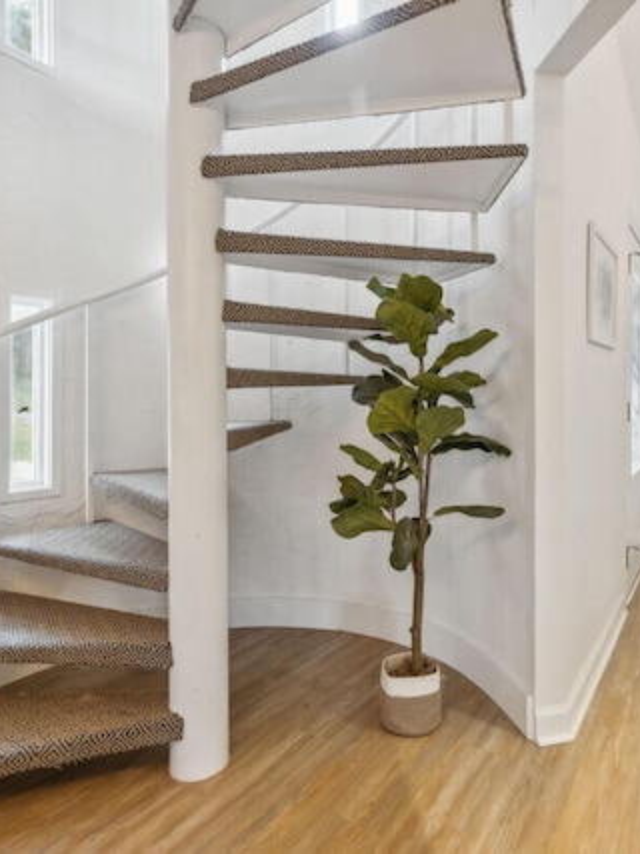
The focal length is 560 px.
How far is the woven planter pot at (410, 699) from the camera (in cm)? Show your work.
Endpoints: (408, 651), (408, 736)
True size ~ 29.1 cm
Apparent size = 736 - 651 = 85 px
Distance from the camera = focal length * true size / apparent size = 560 * 29.1 / 85 = 191.7 cm
